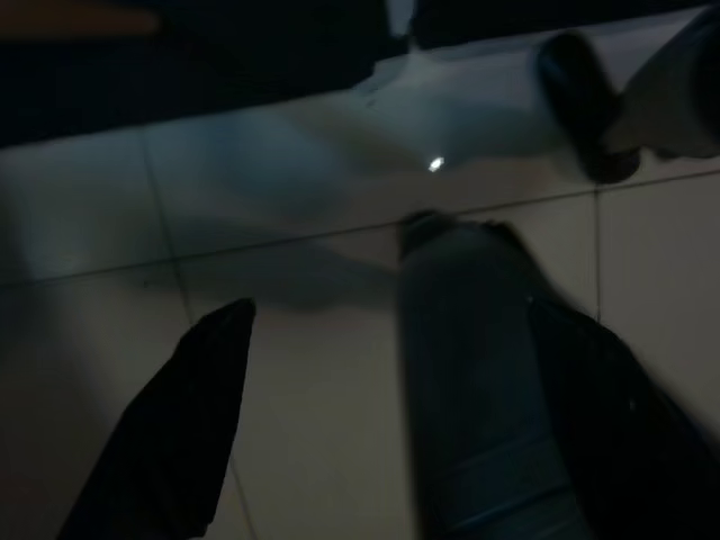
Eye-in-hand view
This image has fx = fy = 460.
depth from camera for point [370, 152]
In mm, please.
~572mm.
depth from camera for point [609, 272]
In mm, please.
~604mm.
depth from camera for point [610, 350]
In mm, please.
~82mm.
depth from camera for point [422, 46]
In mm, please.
~544mm.
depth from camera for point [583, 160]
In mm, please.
~569mm.
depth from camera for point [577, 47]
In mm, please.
~537mm.
